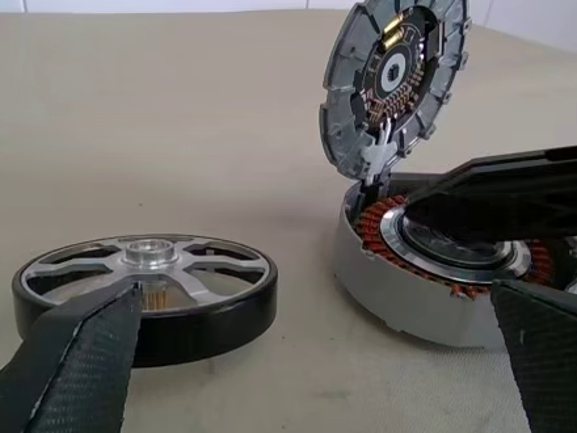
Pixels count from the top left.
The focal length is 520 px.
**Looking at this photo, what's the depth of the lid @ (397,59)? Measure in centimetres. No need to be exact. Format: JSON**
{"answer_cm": 20}

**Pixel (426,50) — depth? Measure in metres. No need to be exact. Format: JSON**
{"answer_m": 0.21}

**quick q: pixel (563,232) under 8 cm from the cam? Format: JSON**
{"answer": false}

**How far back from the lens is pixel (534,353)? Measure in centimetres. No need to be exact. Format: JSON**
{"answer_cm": 9}

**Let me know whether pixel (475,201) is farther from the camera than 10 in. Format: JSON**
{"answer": false}

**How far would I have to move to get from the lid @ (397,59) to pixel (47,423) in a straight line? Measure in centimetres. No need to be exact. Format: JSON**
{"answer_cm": 18}

